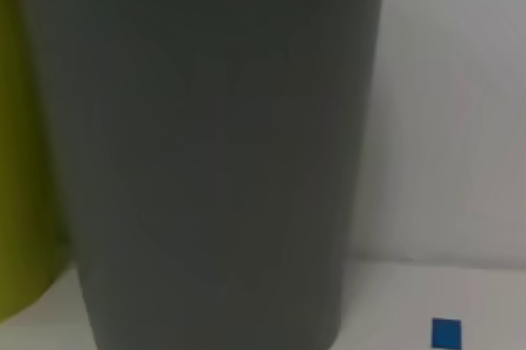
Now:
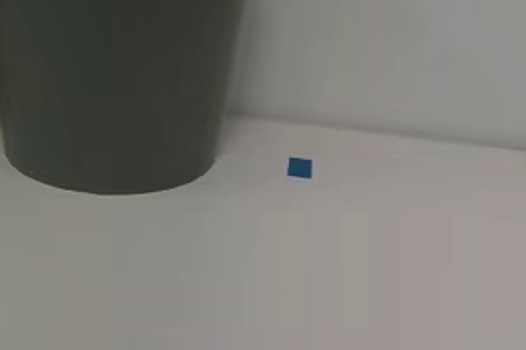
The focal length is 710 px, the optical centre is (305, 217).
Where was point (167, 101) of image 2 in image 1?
[274, 275]
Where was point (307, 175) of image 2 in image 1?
[455, 344]
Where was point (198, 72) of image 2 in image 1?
[311, 235]
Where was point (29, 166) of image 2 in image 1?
out of view
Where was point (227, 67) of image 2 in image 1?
[348, 221]
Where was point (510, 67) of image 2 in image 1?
out of view
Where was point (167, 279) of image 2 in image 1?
out of view
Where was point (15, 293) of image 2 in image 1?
out of view
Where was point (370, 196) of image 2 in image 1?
out of view
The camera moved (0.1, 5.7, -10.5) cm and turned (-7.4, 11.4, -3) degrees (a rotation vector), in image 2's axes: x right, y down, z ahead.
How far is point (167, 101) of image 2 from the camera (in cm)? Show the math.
Match in image 1: (274, 275)
Lens distortion: small
With the camera's turn undone = (274, 275) rotated by (7.4, -11.4, 3) degrees = (129, 178)
Parallax in y = 178 - 101 = 77 px
Pixels from centre = 178 - 217 = -39 px
Depth = (focal length · move down - pixels from centre · move ahead) / parallax = (710 · 5.7 - (-39) · (-10.5)) / 77 = (4047 - 409.5) / 77 = 3637.5 / 77 = 47.2 cm
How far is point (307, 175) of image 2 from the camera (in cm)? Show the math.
Match in image 1: (455, 344)
Lens distortion: small
With the camera's turn undone = (455, 344) rotated by (7.4, -11.4, 3) degrees = (306, 253)
Parallax in y = 253 - 175 = 78 px
Pixels from centre = 253 - 217 = 36 px
Depth = (focal length · move down - pixels from centre · move ahead) / parallax = (710 · 5.7 - 36 · (-10.5)) / 78 = (4047 - (-378)) / 78 = 4425 / 78 = 56.7 cm
